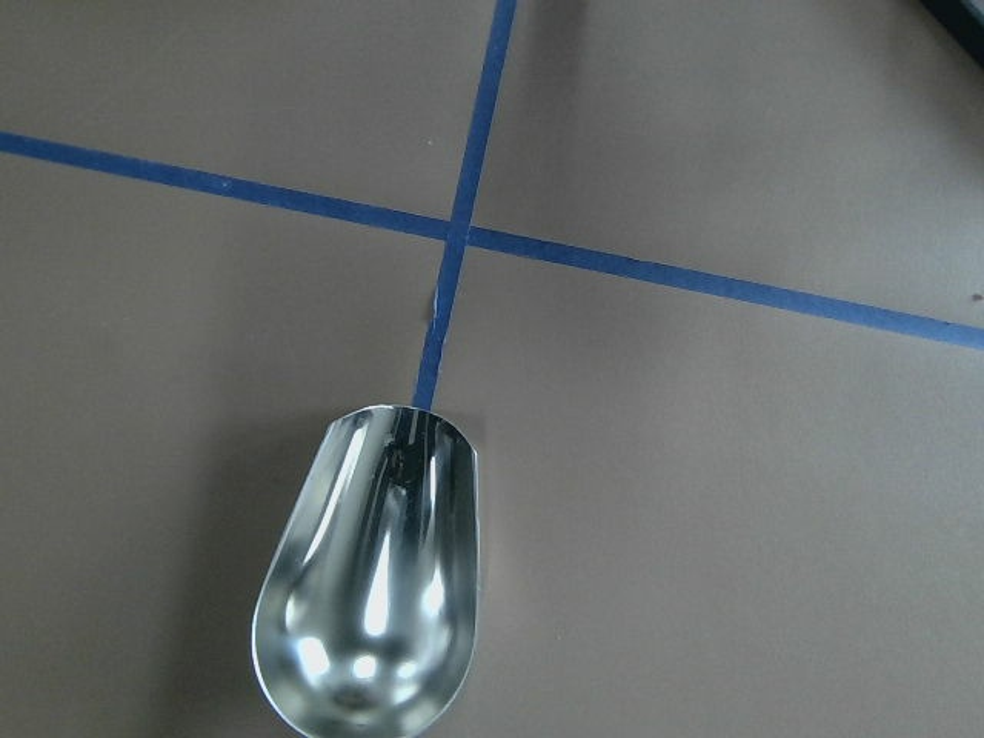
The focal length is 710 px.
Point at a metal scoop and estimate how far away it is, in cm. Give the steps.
Pixel: (363, 621)
Endpoints: (268, 571), (477, 571)
Span in the image = 477 - 268 = 209 px
Physical span ≈ 9.4 cm
Depth = focal length × physical span / span in the image = 710 × 9.4 / 209 = 31.9 cm
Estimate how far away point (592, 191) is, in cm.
35.3
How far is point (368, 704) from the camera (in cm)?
31.8
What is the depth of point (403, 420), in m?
0.34
